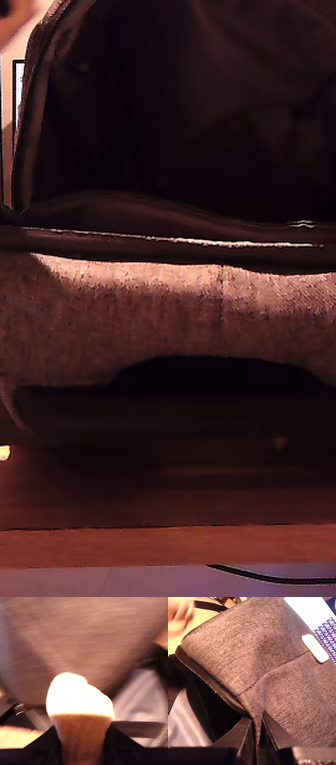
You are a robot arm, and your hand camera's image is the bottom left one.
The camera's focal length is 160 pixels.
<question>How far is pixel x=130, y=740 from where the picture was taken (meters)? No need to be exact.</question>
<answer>0.09 meters.</answer>
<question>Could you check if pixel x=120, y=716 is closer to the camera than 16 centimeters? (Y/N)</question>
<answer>N.</answer>
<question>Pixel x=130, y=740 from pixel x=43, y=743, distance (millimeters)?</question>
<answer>47 millimeters.</answer>
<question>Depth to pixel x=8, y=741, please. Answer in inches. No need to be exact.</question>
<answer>15 inches.</answer>
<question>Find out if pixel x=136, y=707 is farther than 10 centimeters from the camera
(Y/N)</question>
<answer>Y.</answer>
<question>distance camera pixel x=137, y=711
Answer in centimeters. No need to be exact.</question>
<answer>26 centimeters.</answer>
